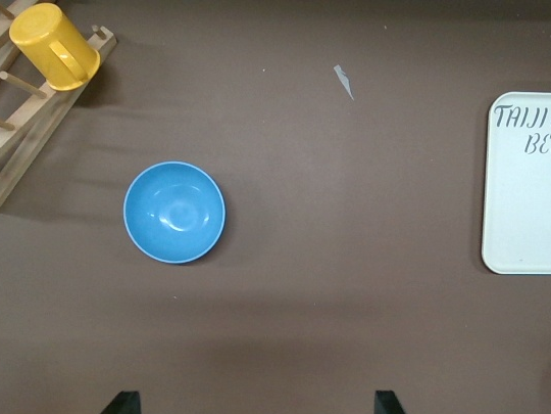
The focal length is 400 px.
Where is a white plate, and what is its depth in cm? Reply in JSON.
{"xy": [544, 227], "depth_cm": 58.8}
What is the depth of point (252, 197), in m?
0.576
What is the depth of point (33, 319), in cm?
58.3
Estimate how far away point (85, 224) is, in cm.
57.4
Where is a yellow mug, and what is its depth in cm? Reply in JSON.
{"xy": [41, 31], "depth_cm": 44.0}
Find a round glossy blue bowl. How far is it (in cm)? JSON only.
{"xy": [174, 210], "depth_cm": 56.1}
